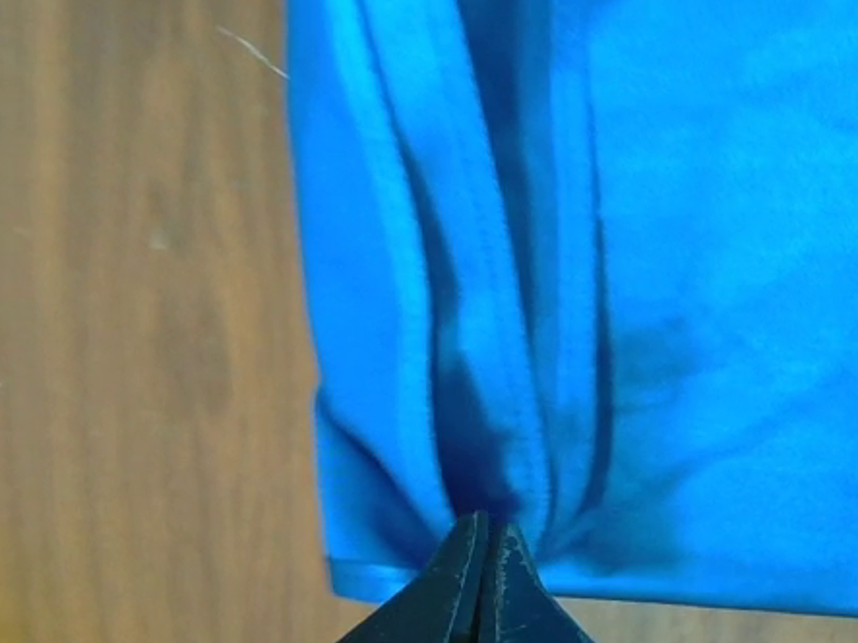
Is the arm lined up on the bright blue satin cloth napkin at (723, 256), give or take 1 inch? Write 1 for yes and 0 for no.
0
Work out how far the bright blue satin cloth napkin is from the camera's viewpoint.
6.9 inches
